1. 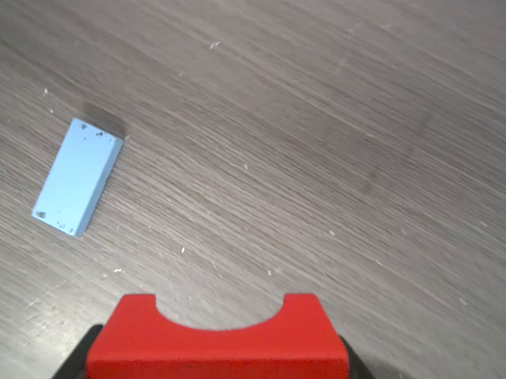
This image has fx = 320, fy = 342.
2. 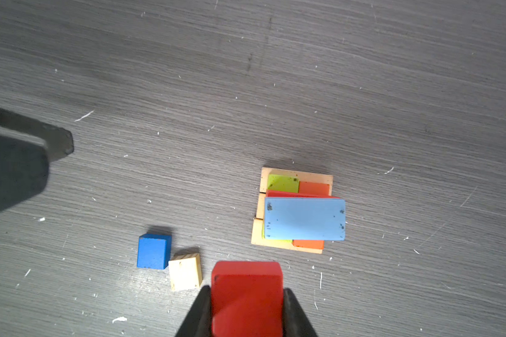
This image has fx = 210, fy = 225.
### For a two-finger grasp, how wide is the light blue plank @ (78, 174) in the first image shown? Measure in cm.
3.3 centimeters

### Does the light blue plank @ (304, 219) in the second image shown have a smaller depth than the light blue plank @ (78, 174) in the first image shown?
Yes

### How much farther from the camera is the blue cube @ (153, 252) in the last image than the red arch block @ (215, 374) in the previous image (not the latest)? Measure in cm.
14.1 centimeters

